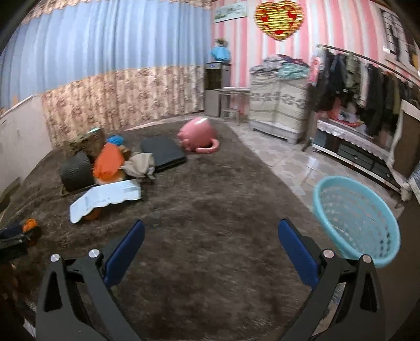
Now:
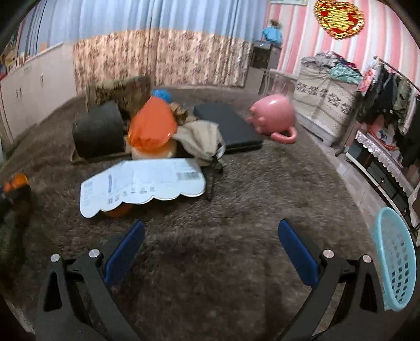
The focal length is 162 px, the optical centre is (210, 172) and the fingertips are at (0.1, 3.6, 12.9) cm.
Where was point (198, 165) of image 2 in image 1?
[137, 182]
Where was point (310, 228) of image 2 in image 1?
[217, 206]
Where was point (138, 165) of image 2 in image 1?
[100, 187]
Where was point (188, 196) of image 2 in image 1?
[130, 200]
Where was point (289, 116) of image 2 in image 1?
[208, 131]
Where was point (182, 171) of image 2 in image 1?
[127, 187]
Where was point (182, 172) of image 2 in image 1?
[127, 188]
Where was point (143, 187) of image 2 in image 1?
[104, 198]
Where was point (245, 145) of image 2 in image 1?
[172, 162]
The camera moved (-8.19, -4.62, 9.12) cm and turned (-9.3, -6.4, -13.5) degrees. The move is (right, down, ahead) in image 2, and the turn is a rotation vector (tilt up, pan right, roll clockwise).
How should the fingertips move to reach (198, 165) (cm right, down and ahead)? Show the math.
Match in image 1: (137, 182)
Lens distortion: too large to triangulate
Estimated depth ≈ 18.9 cm
Right of the camera = (x - centre x) * depth / focal length = (198 - 210) * 18.9 / 162 = -1.4 cm
Down from the camera = (y - centre y) * depth / focal length = (165 - 172) * 18.9 / 162 = -0.8 cm
From the fingertips = (right, down, depth) - fingertips = (-1.4, -0.8, 18.9) - (0.1, 3.6, 12.9) = (-1.5, -4.4, 6.0) cm
Between the fingers? no
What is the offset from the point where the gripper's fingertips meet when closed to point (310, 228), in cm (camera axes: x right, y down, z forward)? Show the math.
Match in image 1: (217, 206)
Lens distortion: too large to triangulate
Estimated depth ≈ 14.7 cm
Right of the camera ≈ 11.1 cm
Down from the camera ≈ 6.2 cm
From the fingertips = (right, down, depth) - fingertips = (11.1, 6.2, 14.7) - (0.1, 3.6, 12.9) = (11.0, 2.6, 1.8) cm
Between the fingers? no
